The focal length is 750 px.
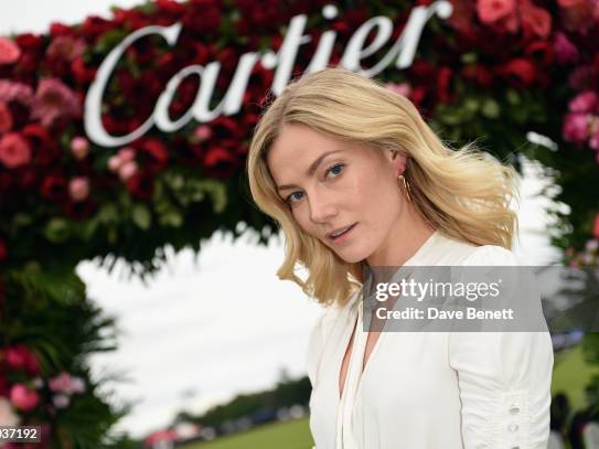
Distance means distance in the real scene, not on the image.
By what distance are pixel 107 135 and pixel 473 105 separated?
1734 mm

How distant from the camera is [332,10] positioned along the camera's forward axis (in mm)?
3673

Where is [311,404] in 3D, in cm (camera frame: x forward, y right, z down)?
(206, 3, 49)

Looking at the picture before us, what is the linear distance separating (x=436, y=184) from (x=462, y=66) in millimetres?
1781

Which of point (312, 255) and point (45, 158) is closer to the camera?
point (312, 255)

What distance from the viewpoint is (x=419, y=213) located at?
2.05 meters

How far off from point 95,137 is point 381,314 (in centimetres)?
207

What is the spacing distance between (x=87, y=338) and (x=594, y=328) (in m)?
2.42

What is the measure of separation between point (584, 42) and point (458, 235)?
2.08 m

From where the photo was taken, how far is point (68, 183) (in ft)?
11.9

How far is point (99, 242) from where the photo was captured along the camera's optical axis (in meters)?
3.75

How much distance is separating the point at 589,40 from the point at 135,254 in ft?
8.01

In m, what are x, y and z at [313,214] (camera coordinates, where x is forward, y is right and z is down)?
(1.92, 0.04, -0.03)

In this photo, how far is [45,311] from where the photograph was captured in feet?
12.0

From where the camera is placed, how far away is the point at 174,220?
3477 millimetres

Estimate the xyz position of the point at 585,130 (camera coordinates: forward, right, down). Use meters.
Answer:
(3.43, 1.31, -0.43)

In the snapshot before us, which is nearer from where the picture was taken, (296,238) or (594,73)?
(296,238)

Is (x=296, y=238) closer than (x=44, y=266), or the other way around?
(x=296, y=238)

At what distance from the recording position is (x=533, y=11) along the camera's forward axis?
356cm

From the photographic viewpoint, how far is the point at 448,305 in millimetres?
1782

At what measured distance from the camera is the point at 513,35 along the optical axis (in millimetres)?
3559
